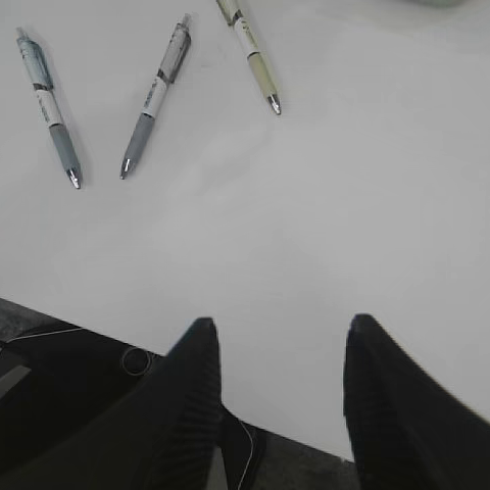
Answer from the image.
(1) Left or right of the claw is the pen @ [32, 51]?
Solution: left
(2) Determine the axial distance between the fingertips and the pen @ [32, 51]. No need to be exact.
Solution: approx. 14 inches
